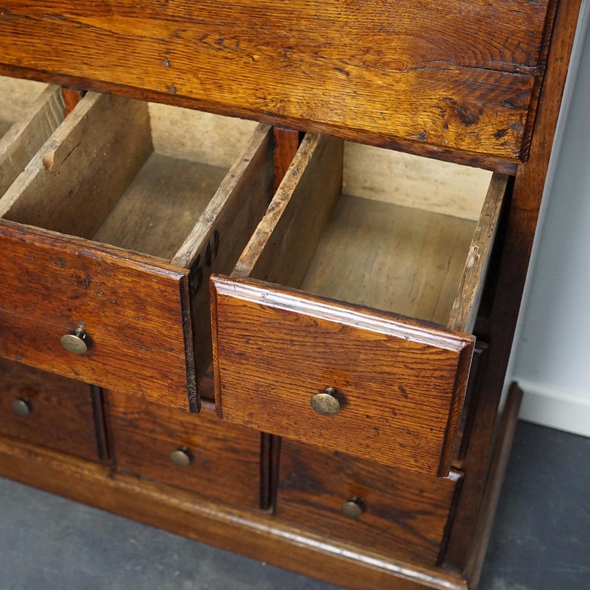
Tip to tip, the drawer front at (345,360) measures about 0.23 meters.
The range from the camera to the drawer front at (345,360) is 1.38 meters.
